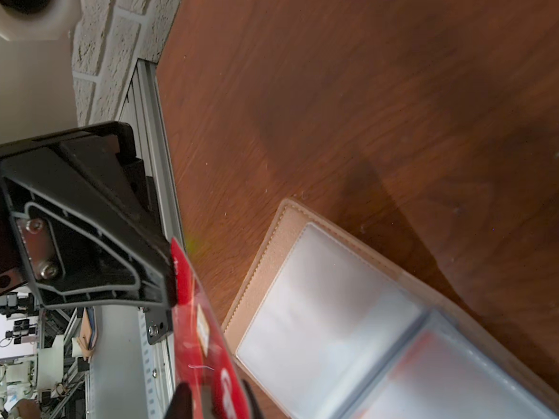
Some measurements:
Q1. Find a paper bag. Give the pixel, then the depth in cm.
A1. not in frame

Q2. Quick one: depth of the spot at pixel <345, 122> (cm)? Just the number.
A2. 19.0

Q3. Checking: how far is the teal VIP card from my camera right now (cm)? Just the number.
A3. not found

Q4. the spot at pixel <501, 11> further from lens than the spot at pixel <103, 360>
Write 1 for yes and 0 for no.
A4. 0

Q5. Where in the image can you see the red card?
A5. <202, 332>

